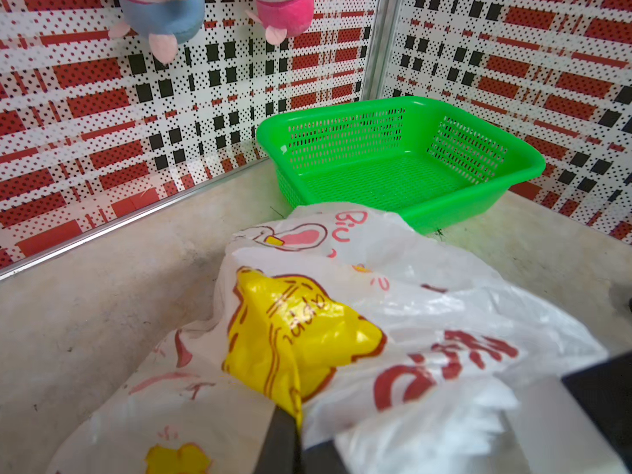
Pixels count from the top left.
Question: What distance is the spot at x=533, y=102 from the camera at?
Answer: 54.0 centimetres

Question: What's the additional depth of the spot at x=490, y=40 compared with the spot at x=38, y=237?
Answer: 17.5 centimetres

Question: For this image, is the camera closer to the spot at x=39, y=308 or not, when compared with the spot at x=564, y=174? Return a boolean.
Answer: true

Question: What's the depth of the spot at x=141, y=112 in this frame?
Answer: 38.8 centimetres

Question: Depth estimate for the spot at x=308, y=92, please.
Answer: 60.4 centimetres

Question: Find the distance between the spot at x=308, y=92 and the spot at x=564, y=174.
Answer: 50.0 centimetres

